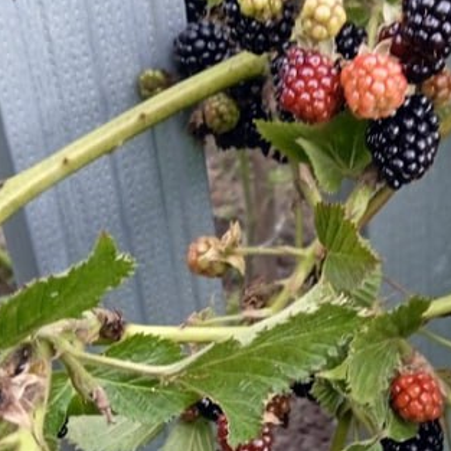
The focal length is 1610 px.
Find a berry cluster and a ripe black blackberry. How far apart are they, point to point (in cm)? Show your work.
Berry cluster: at (336, 43), depth ≈ 42.7 cm
Ripe black blackberry: at (405, 141), depth ≈ 42.8 cm
Gap in the image plane ≈ 3.2 cm
Depth gap = 42.8 - 42.7 = 0.1 cm
Straight-line distance = sqrt(gap in the image plane^2 + depth gap^2) = sqrt(3.2^2 + 0.1^2) = 3.2 cm
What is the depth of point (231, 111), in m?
0.480
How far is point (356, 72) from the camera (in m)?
0.410
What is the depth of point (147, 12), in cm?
48.5
